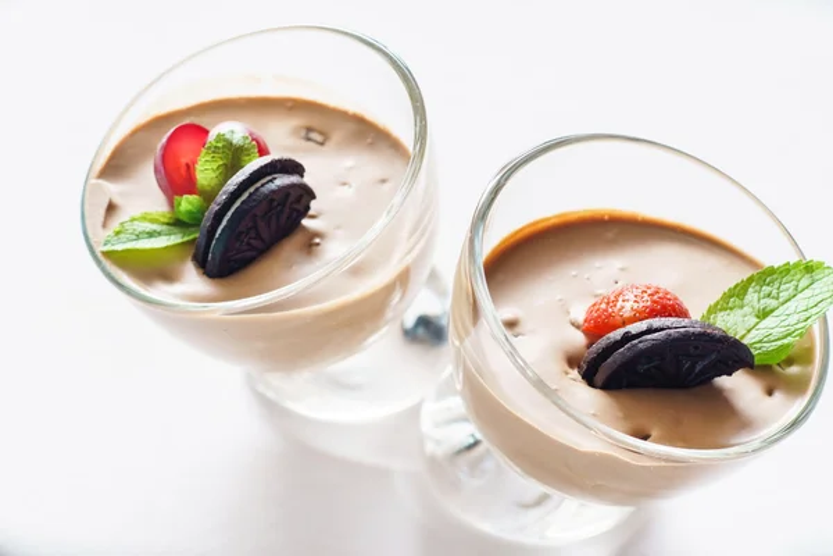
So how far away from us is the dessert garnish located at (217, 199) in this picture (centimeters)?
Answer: 37
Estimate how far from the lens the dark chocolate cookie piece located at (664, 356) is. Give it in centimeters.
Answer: 33
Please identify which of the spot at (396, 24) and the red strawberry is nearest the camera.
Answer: red strawberry
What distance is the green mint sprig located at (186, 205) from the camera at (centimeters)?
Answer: 38
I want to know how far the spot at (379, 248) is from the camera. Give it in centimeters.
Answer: 37
